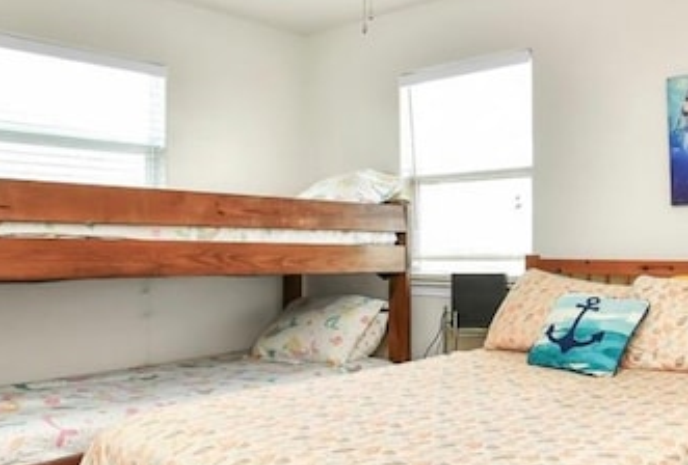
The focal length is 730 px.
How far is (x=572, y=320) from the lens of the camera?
2635 millimetres

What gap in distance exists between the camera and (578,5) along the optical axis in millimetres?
3250

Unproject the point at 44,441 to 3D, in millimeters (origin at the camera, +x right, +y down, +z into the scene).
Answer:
(-1017, 726, 2721)

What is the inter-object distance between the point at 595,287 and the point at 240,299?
83.7 inches

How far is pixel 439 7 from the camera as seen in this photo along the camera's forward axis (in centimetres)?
386

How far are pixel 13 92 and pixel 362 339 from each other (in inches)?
77.3

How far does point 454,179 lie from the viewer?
381 centimetres

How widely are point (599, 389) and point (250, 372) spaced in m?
1.87

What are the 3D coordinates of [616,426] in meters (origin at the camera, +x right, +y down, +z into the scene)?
(0.67, 0.48, 1.71)

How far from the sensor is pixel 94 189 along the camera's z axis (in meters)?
2.81

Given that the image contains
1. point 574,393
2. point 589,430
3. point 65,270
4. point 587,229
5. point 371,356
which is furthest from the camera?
point 371,356

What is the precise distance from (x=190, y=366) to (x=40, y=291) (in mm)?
771

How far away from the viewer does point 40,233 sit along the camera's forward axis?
8.88 feet

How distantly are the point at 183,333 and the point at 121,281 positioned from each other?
1.49 feet

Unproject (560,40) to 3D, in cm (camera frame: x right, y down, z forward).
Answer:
(103, -91, 332)

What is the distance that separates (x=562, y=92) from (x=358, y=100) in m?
1.37

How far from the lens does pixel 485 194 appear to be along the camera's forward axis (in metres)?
3.67

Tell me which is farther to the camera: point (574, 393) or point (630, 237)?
point (630, 237)

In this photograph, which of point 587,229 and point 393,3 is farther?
point 393,3

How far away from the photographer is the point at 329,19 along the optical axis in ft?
14.1

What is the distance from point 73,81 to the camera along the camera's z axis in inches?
147

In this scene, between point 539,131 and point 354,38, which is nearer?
point 539,131

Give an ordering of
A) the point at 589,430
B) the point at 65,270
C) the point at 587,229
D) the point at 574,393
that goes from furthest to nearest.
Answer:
the point at 587,229
the point at 65,270
the point at 574,393
the point at 589,430
